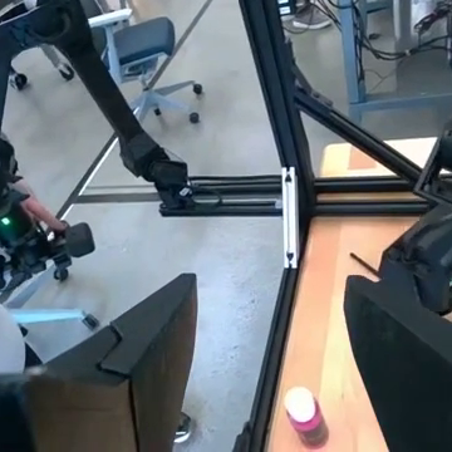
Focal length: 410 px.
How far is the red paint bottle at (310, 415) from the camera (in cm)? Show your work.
True size ≈ 3.1 cm
Endpoints: (291, 422), (321, 412)
Size in the image = √((321 - 291)² + (422 - 412)²) = 32 px
Depth = focal length × true size / size in the image = 410 × 3.1 / 32 = 39.7 cm
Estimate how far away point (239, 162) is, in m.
2.248
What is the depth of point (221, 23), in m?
3.775
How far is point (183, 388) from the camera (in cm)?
9.1
